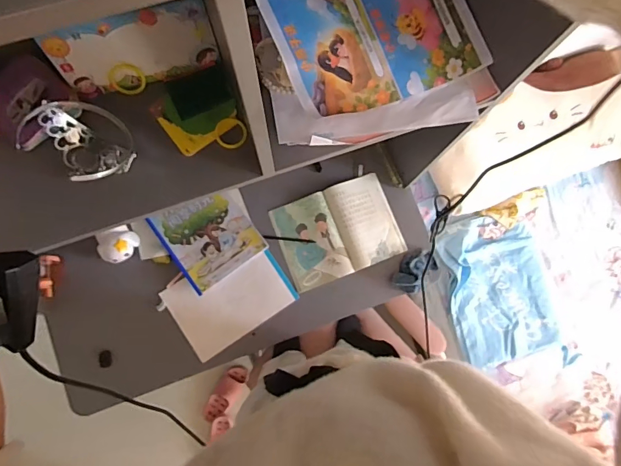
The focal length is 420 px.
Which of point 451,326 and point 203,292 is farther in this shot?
point 451,326

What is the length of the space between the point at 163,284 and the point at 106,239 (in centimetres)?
17.5

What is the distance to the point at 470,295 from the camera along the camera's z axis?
136.5cm

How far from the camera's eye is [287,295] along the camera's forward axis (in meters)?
1.080

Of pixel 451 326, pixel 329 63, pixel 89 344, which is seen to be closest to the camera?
pixel 329 63

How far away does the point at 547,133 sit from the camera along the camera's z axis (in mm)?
1373

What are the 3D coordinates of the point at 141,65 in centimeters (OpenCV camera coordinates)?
(-22.8, -22.8, 57.9)

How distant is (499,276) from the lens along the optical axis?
4.552ft

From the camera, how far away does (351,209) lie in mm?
1116

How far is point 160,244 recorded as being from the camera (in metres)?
1.084

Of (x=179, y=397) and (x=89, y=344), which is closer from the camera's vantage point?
(x=89, y=344)

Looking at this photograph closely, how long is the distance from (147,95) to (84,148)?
112 mm

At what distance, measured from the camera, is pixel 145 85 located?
0.597m

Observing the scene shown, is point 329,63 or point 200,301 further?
point 200,301

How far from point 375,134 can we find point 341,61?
111mm

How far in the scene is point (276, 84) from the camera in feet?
1.979

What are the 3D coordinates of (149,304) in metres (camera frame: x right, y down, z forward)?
(-0.405, 0.180, 1.073)

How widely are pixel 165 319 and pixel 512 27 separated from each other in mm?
962

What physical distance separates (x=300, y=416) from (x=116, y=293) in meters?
0.893

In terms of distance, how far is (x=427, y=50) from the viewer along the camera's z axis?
1.983ft

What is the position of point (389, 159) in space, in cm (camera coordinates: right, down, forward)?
(21.7, -20.0, 112.8)

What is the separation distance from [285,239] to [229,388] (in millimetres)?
902

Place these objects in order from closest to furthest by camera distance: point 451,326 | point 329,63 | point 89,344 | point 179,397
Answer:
point 329,63, point 89,344, point 451,326, point 179,397
